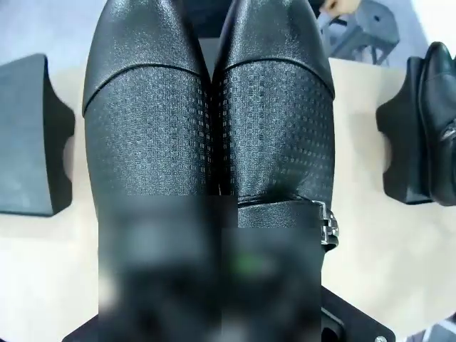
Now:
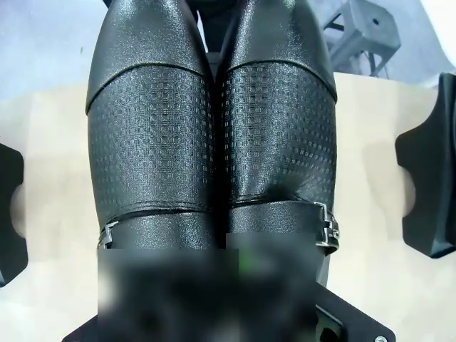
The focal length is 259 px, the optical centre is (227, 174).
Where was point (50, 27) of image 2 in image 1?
[71, 16]
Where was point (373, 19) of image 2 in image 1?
[374, 16]
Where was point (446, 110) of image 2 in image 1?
[412, 87]
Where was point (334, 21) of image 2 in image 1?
[339, 17]
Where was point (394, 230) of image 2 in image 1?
[376, 183]
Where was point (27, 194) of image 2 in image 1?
[76, 144]
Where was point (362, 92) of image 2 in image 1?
[349, 73]
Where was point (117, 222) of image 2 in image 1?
moved
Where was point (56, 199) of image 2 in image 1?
hidden
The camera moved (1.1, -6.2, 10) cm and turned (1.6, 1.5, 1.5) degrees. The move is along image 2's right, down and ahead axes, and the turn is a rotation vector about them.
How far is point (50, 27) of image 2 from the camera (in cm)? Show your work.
Match in image 1: (71, 16)
Lens distortion: too large to triangulate
Estimated depth ≈ 110.2 cm
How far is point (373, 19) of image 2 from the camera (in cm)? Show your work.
Match in image 1: (374, 16)
Lens distortion: too large to triangulate
Estimated depth ≈ 89.8 cm
